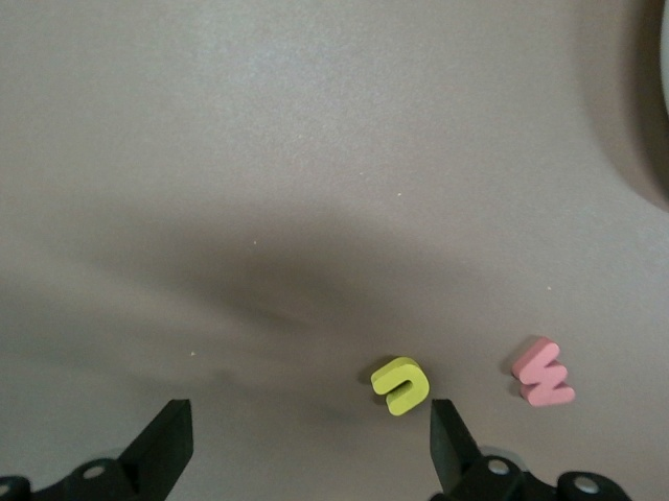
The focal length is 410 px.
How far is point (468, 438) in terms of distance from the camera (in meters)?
0.119

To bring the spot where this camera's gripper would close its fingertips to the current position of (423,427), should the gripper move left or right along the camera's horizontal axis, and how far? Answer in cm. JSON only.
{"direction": "right", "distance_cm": 5.5}

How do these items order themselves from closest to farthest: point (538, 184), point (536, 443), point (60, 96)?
point (60, 96), point (538, 184), point (536, 443)

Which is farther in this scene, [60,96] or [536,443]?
[536,443]

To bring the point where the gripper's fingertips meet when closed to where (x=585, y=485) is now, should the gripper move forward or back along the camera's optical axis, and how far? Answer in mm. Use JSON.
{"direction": "back", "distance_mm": 70}

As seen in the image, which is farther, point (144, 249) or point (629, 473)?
point (629, 473)

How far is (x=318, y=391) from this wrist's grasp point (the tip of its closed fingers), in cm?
3.5

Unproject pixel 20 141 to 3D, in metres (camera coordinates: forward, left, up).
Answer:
(0.162, 0.128, 0.046)

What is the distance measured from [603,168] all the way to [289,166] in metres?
0.147

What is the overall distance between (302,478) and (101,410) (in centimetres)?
10.4

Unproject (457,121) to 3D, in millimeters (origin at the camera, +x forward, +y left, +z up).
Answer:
(178, -53, 59)

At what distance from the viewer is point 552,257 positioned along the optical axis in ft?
0.643

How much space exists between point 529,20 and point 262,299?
16.8cm

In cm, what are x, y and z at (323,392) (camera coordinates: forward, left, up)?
(19.9, 0.7, -6.8)

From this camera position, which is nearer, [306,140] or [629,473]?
[306,140]

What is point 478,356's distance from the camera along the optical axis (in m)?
0.203

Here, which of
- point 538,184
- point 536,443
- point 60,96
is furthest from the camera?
point 536,443

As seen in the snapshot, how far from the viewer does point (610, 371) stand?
0.700 ft

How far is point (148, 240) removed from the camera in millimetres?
175

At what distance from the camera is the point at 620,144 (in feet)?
0.614

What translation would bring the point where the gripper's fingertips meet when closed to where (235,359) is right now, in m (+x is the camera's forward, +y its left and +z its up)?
(0.027, 0.038, 0.013)

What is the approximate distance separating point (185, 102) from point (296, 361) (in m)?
0.125

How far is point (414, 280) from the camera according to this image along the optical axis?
0.191 meters

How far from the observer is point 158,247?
6.94 inches

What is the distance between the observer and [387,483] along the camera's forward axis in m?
0.214

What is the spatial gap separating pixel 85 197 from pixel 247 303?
0.267ft

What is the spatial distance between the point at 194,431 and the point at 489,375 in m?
0.150
